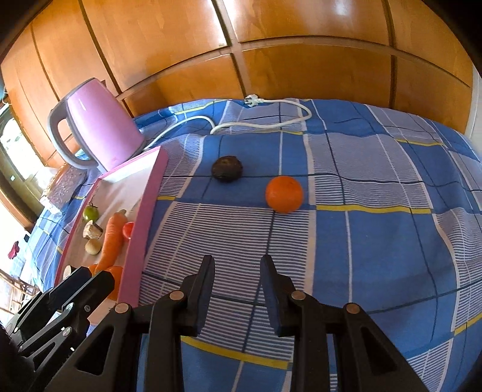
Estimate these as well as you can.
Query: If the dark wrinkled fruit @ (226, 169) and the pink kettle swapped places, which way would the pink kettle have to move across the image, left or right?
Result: right
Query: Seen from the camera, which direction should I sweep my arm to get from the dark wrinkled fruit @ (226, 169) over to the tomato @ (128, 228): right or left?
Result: left
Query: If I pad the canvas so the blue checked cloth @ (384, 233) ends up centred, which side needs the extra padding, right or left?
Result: right
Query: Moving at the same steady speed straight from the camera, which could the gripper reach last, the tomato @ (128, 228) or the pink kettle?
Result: the pink kettle
